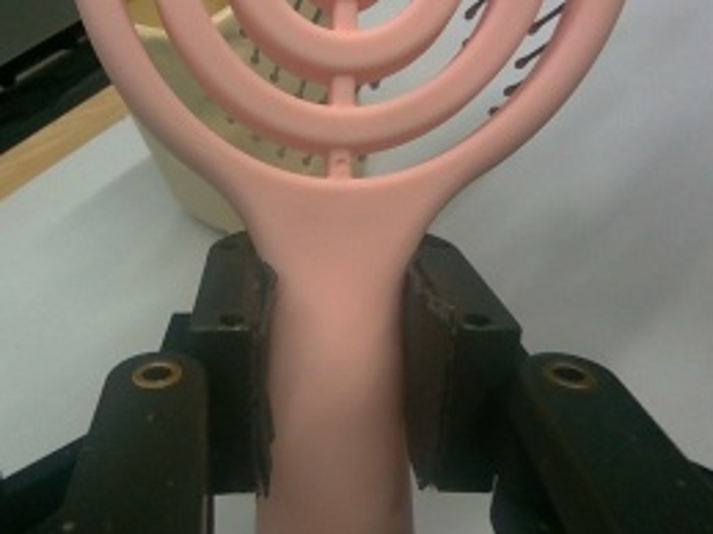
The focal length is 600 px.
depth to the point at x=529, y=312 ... 23 centimeters
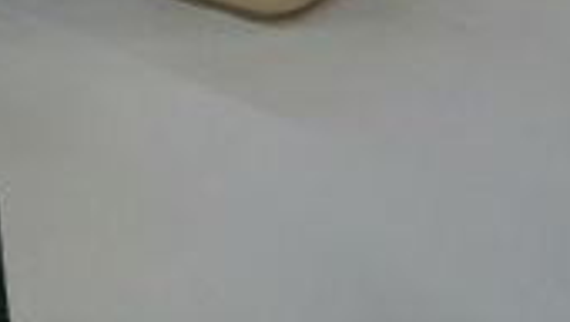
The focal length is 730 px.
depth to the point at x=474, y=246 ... 21 centimeters
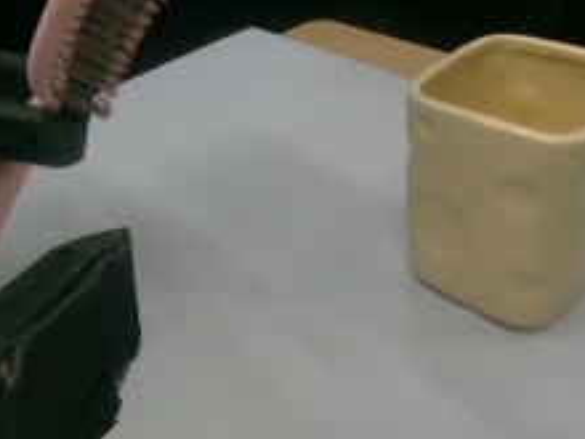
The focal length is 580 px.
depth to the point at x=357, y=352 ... 28 centimeters
